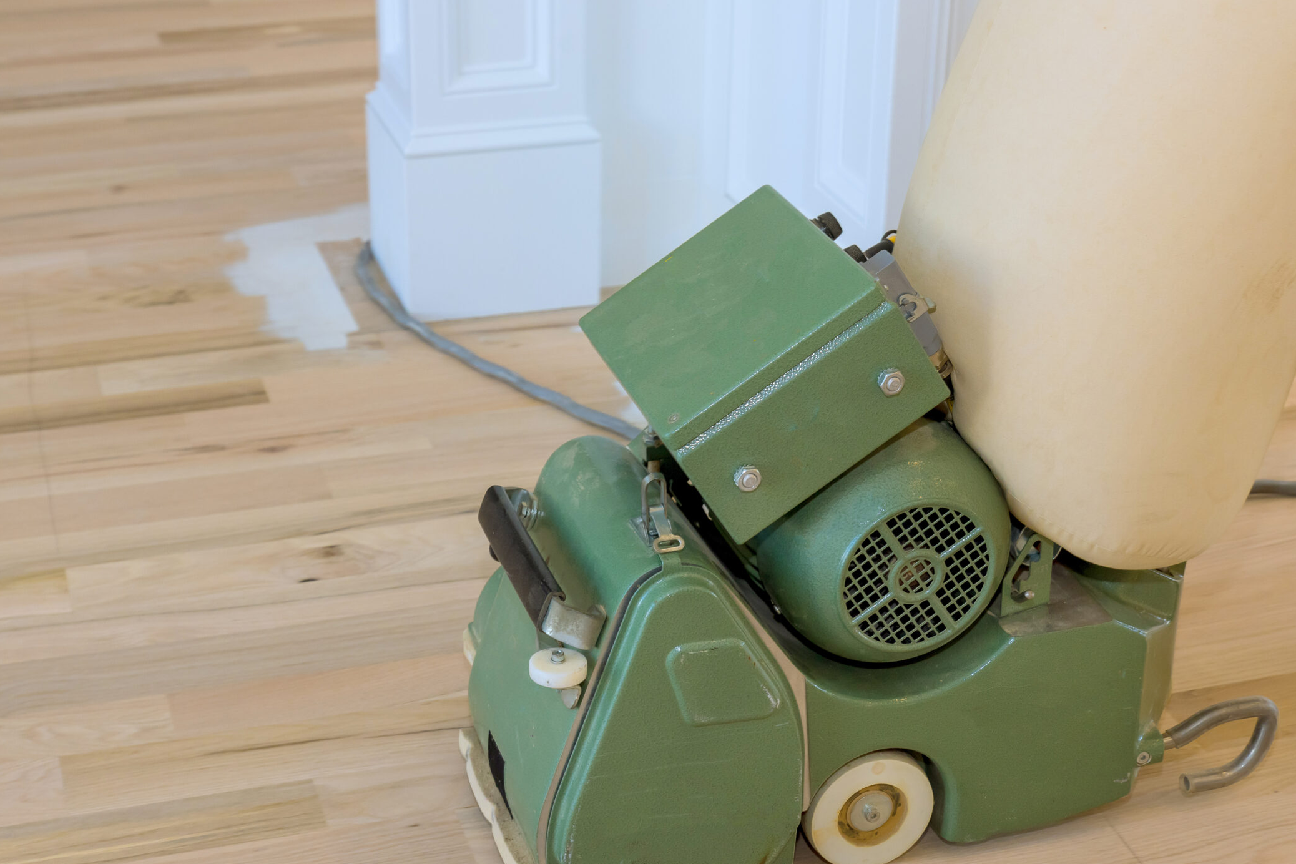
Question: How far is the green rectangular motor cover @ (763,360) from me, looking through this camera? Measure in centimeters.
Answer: 214.2 cm.

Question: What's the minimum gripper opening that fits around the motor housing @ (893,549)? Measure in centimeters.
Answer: 23.0 cm.

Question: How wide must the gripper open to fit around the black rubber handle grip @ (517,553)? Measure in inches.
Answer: 1.5 in.

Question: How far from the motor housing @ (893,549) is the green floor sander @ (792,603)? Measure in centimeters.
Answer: 11.5 cm.

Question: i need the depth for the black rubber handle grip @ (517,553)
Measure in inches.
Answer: 88.4 in.

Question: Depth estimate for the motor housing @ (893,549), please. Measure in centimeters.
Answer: 219.6 cm.

